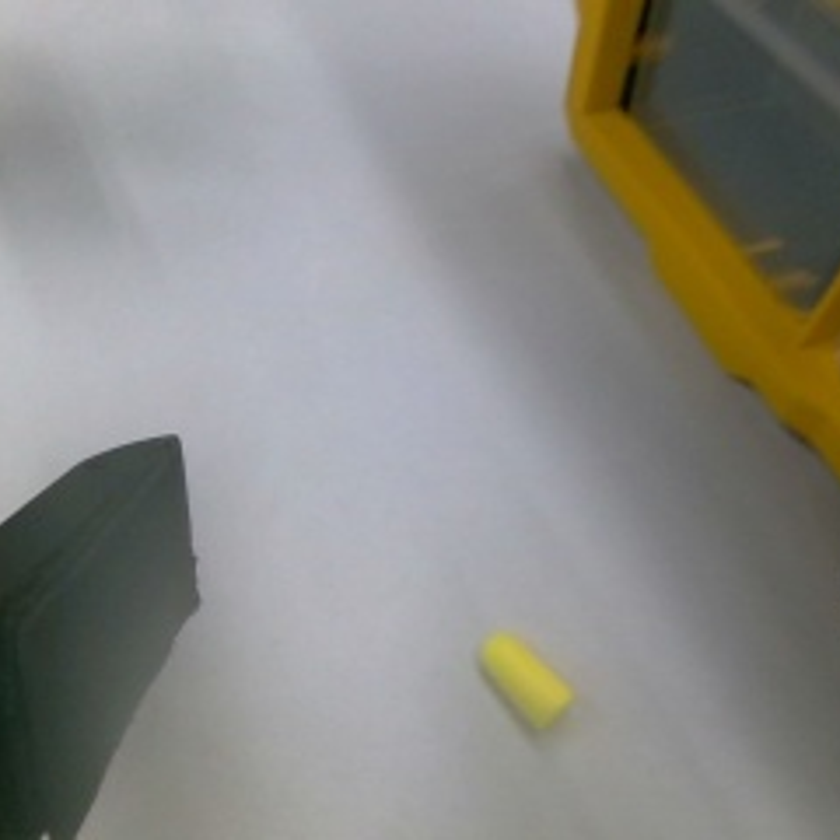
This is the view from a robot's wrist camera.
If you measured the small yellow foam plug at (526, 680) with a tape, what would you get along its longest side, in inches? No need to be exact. 1 in
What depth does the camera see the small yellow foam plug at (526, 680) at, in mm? 181 mm
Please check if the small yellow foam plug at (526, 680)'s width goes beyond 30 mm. no
